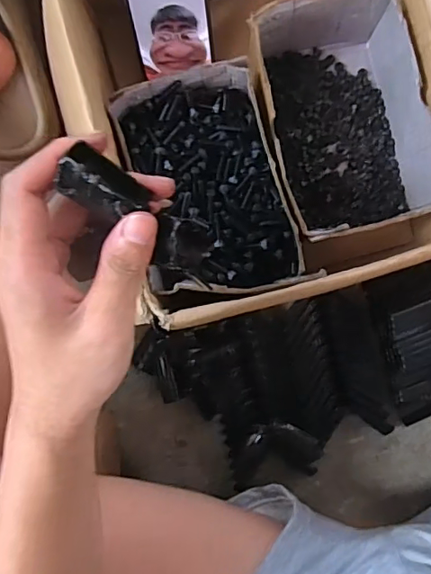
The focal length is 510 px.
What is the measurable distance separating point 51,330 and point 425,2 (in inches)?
15.75

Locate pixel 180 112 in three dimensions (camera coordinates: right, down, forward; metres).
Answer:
(-0.028, -0.155, 0.453)

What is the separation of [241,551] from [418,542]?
158 millimetres

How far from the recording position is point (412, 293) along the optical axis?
50.5 cm

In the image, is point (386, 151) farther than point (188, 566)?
Yes

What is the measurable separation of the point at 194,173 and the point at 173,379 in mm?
210

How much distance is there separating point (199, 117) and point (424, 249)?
0.756 feet

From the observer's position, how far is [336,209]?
50.5 centimetres

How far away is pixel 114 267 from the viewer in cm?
26.3

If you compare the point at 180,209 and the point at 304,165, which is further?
the point at 304,165

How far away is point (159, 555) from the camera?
0.402 meters

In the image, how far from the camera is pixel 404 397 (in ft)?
1.733

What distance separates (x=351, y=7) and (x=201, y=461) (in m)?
0.471

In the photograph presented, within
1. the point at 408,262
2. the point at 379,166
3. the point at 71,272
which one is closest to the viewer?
the point at 71,272

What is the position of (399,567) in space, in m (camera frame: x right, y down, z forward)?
(0.153, 0.232, 0.411)

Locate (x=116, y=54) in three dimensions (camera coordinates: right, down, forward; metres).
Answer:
(-0.096, -0.236, 0.529)

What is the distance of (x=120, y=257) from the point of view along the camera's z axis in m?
0.262

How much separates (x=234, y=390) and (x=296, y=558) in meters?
0.160

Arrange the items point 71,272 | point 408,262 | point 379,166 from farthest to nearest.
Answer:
point 379,166
point 408,262
point 71,272

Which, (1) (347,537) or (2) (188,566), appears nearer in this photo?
(2) (188,566)

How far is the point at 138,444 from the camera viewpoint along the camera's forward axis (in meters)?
0.541

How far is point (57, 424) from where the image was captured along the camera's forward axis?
10.99 inches

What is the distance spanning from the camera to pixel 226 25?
0.525 meters
